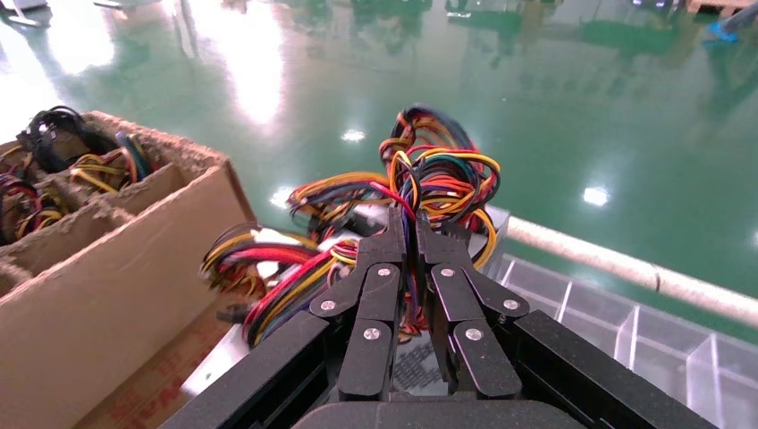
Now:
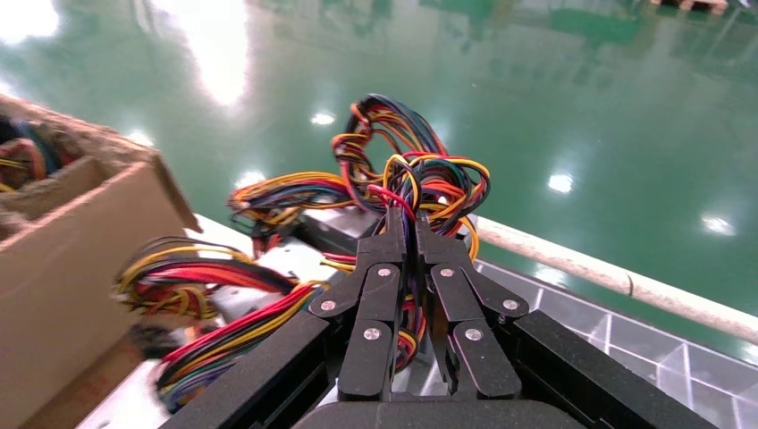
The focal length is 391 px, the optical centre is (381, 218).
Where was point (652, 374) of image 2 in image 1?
[682, 367]
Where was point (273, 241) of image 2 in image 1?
[326, 233]
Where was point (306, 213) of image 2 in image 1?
[355, 209]
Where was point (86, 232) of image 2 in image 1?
[174, 224]
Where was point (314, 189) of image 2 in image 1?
[362, 188]
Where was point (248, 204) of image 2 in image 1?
[306, 200]
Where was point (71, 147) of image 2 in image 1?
[158, 156]
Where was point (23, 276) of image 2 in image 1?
[129, 258]
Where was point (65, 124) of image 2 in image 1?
[151, 136]
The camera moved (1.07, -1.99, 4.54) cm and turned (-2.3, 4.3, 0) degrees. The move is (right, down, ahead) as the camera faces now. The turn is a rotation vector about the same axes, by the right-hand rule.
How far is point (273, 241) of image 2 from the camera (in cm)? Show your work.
Same point in image 1: (326, 233)
Lens distortion: small
Corrected for the turn = (326, 233) rotated by (2.3, -4.3, 0) degrees = (296, 217)
Parallax in y = 217 - 241 = -24 px
Pixels from centre = 217 - 218 = -1 px
Depth = (focal length * move down - pixels from centre * move ahead) / parallax = (391 * (-1.99) - (-1) * 4.54) / (-24) = (-778.09 - (-4.54)) / (-24) = -773.55 / (-24) = 32.2 cm
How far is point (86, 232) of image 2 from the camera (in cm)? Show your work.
Same point in image 1: (174, 224)
Lens distortion: small
Corrected for the turn = (174, 224) rotated by (2.3, -4.3, 0) degrees = (135, 208)
Parallax in x = 135 - 86 = 49 px
Pixels from centre = 135 - 381 = -246 px
Depth = (focal length * move right - pixels from centre * move ahead) / parallax = (391 * 1.07 - (-246) * 4.54) / 49 = (418.37 - (-1116.84)) / 49 = 1535.21 / 49 = 31.3 cm
